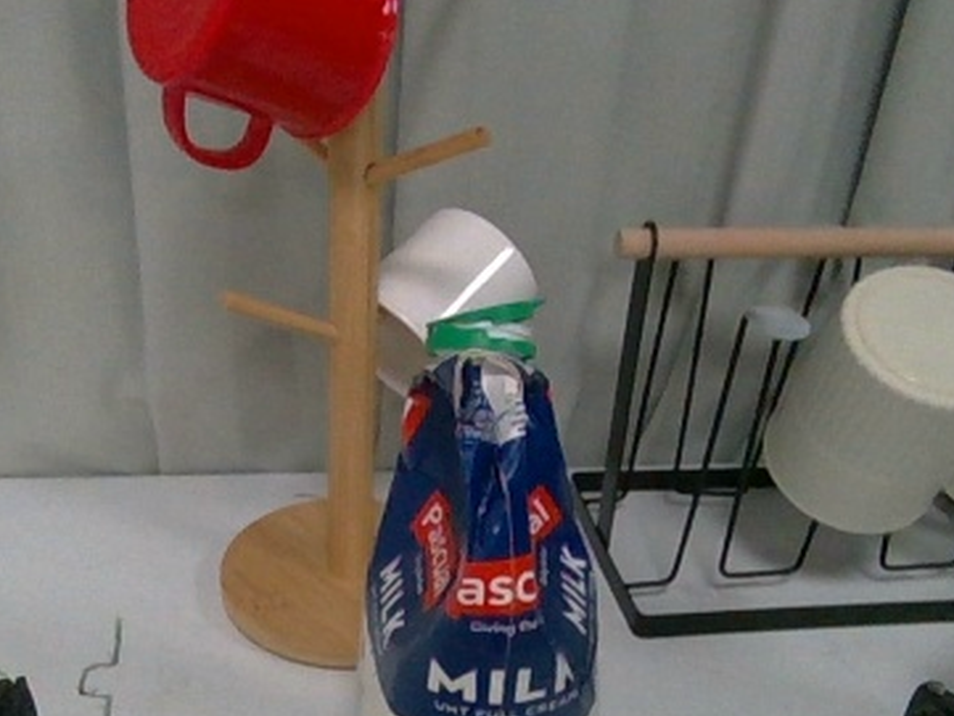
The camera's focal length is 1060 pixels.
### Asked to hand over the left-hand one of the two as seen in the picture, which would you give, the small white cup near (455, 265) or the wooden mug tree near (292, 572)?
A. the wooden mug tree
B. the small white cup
A

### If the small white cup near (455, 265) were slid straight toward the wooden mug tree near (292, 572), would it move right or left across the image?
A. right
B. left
B

